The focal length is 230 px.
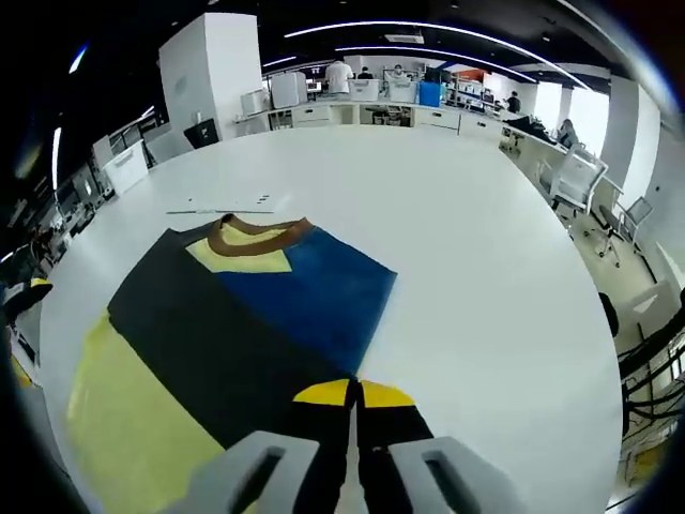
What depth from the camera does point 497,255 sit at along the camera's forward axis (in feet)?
0.672

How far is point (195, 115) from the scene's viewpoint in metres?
1.694

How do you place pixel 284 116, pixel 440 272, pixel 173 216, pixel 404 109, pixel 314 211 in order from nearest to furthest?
1. pixel 440 272
2. pixel 314 211
3. pixel 173 216
4. pixel 284 116
5. pixel 404 109

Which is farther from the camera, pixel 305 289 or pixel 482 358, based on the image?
pixel 305 289

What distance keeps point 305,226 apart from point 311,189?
0.108 meters

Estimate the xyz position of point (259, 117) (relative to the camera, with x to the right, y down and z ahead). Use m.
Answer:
(-1.150, -1.990, 2.141)

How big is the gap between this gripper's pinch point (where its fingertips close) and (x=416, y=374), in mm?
34

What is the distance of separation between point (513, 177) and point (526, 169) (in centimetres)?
274.0

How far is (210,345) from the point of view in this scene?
14.5cm

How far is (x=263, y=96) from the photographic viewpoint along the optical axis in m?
1.723

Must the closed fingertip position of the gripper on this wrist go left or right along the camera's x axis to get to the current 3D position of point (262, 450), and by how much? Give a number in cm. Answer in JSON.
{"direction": "left", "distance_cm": 3.8}

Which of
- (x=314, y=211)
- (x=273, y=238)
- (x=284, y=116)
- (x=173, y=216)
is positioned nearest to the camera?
(x=273, y=238)

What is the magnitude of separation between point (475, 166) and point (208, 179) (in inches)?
23.91

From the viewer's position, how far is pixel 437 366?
0.136 metres

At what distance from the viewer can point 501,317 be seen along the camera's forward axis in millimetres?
156

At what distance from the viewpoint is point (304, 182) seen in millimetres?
336

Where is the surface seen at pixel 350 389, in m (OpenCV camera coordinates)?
(0.000, 0.052, 0.095)

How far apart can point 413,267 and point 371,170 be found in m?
0.231

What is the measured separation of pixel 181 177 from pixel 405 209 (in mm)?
687

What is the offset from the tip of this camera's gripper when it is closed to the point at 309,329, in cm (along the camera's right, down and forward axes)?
(-4.1, -1.8, 2.7)

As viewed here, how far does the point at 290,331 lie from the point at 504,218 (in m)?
0.297

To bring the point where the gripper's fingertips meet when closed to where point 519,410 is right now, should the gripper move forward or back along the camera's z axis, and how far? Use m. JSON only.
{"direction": "back", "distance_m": 0.025}

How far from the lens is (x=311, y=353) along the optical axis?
0.463ft

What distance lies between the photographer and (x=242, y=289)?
0.183 m

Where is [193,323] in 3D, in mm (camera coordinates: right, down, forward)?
(-137, 42, 158)

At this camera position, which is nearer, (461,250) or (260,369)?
(260,369)

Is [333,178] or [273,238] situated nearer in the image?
[273,238]
